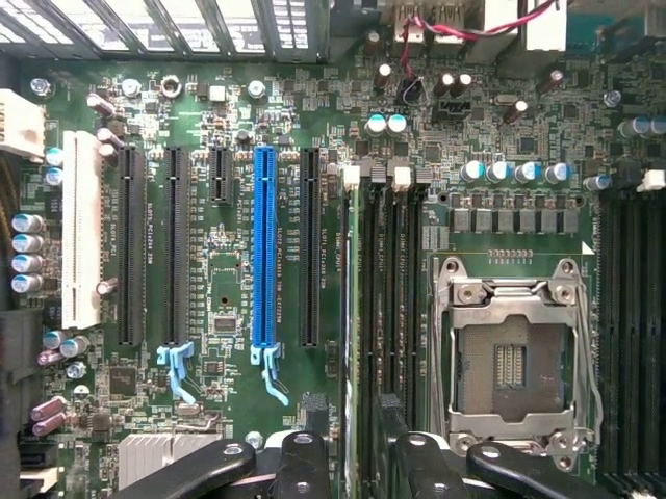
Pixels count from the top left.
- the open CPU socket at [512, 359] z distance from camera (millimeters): 196
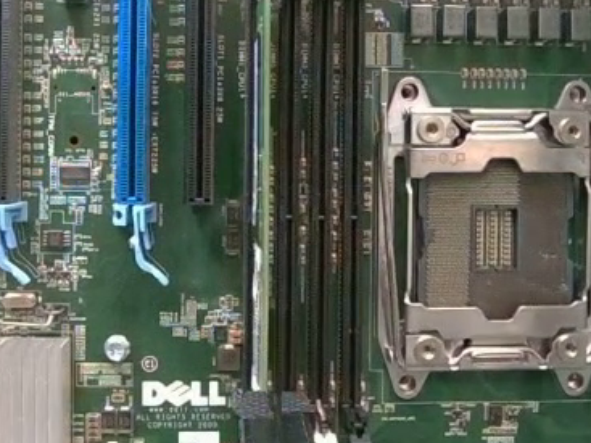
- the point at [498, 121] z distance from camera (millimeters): 208
